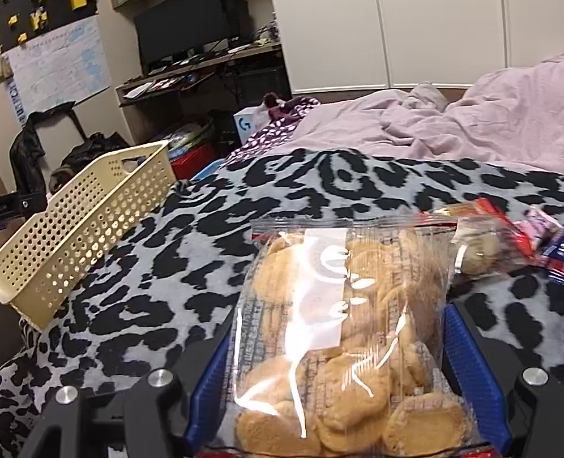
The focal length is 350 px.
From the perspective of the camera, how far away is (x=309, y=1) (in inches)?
45.84

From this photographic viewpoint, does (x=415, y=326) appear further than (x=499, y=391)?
Yes

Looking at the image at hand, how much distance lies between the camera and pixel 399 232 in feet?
0.393

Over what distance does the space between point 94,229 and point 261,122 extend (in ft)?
4.007

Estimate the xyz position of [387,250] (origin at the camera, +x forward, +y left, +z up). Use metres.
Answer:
(0.114, -0.035, -0.007)

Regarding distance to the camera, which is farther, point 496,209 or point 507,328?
point 496,209

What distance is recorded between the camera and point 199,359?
3.48 inches

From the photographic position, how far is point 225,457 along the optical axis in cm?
8.0

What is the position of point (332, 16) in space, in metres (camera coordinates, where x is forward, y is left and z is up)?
(1.161, -0.161, 0.821)

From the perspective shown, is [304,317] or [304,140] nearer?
[304,317]

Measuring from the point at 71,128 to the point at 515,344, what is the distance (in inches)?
86.50

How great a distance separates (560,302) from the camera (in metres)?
0.156

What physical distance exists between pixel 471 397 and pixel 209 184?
37.9cm

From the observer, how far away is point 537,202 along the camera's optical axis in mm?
233

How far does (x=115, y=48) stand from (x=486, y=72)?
7.778 ft

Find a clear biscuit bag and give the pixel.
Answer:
(344,331)

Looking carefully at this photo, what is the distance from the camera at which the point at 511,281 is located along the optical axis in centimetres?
18.4

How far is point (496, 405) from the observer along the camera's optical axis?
60 mm
